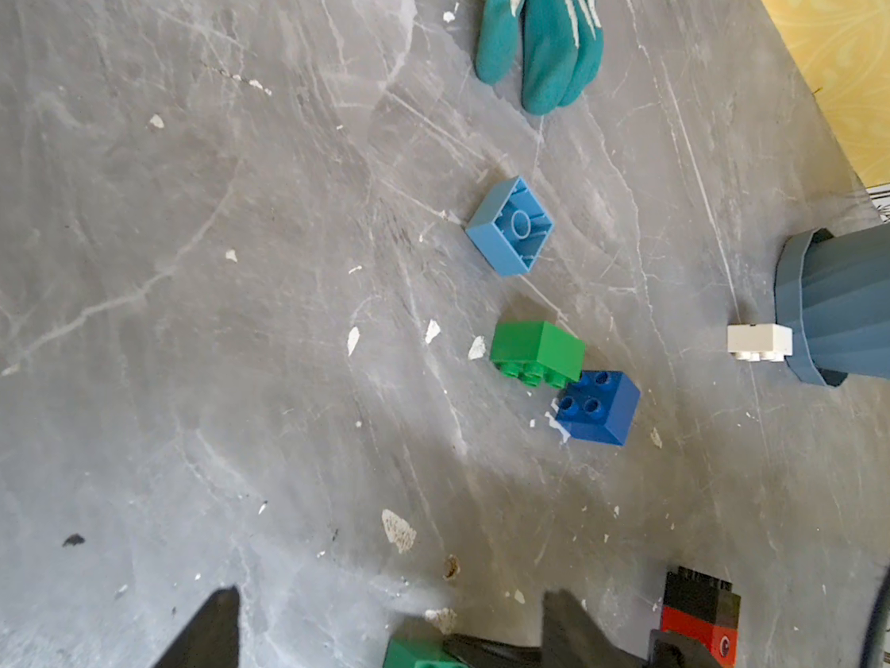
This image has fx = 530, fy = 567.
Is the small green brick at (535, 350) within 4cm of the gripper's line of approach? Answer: No
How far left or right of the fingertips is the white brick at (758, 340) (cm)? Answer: 27.9cm right
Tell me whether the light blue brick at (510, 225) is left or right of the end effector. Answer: Right
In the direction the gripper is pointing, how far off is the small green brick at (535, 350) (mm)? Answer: 153mm
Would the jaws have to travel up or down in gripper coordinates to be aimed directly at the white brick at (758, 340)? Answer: Down
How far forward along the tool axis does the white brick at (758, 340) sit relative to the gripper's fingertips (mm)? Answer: 283mm
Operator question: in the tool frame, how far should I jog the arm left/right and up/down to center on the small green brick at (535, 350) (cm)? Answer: 7.2cm right / 3.6cm down
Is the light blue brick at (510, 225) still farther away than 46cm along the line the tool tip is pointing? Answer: No
